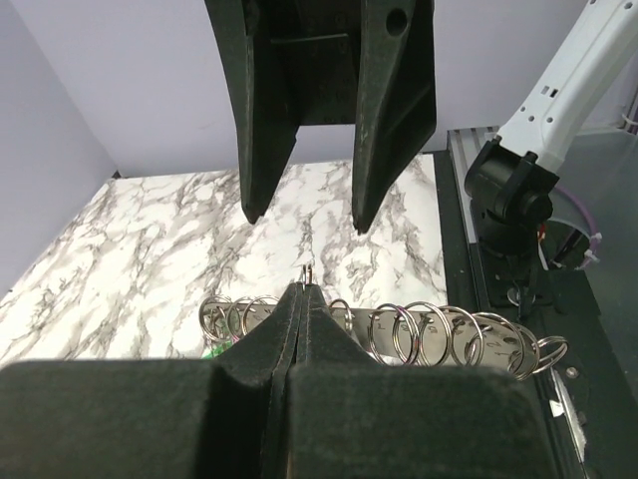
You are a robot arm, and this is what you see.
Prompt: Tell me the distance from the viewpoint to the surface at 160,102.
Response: Approximately 77.4 centimetres.

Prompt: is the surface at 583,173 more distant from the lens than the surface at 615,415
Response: Yes.

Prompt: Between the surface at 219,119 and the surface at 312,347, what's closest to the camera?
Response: The surface at 312,347.

